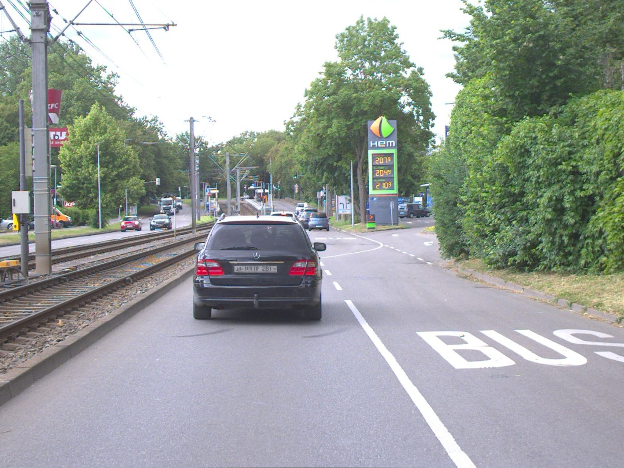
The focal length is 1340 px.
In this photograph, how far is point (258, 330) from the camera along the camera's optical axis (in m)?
17.4

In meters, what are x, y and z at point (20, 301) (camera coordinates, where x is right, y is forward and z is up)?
(-4.83, 22.08, -1.10)

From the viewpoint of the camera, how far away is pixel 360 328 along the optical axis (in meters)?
17.8

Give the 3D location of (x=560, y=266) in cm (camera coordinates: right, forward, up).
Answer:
(499, 2686, -65)

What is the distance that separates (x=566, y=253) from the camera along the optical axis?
26.4m

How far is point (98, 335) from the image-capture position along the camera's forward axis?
15056mm

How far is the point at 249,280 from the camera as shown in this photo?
1711cm

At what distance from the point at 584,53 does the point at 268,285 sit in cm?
1196

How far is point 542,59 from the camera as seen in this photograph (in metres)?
27.7

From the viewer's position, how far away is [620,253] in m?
24.8

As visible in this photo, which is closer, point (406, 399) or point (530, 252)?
point (406, 399)

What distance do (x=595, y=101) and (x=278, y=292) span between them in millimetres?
11206

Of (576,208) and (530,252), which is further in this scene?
(530,252)

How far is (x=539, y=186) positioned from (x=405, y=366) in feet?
45.2

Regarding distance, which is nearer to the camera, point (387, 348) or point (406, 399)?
point (406, 399)

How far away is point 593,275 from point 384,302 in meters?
5.09

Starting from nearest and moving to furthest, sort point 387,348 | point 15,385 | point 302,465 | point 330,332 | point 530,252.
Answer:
1. point 302,465
2. point 15,385
3. point 387,348
4. point 330,332
5. point 530,252

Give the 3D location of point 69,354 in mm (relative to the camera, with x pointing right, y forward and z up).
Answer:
(-2382, 13083, -1175)

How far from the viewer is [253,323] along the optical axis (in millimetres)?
18515

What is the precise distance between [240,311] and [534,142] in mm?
10892

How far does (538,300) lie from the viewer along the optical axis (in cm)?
2276

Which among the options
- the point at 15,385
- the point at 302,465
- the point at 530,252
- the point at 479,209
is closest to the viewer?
the point at 302,465

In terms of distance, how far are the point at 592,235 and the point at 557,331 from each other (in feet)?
28.9
